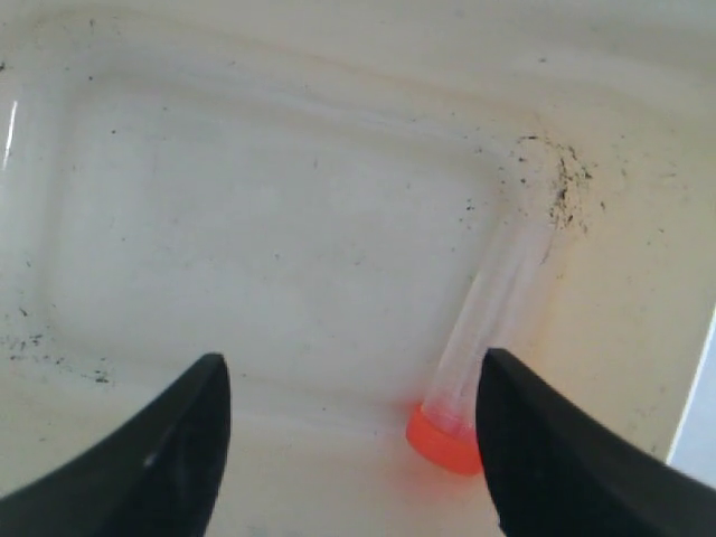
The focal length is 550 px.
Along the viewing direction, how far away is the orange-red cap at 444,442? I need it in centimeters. 23.3 cm
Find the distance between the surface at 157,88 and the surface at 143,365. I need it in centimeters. 11.4 cm
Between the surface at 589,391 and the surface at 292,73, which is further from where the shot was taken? the surface at 292,73
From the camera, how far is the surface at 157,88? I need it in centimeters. 21.9 cm
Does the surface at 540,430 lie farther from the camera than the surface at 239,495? no
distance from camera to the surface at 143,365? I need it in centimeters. 23.3 cm
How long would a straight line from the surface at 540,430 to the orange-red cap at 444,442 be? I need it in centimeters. 15.4 cm
